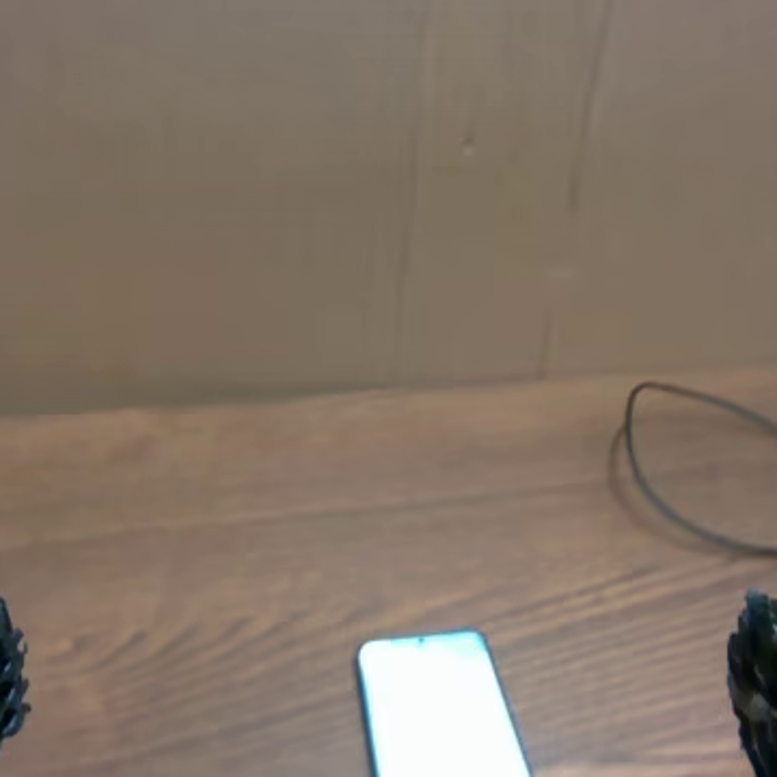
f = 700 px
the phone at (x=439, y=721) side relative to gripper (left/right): right
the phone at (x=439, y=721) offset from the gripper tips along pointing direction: 18 cm
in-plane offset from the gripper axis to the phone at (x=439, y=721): 4 cm to the right, 24 cm down
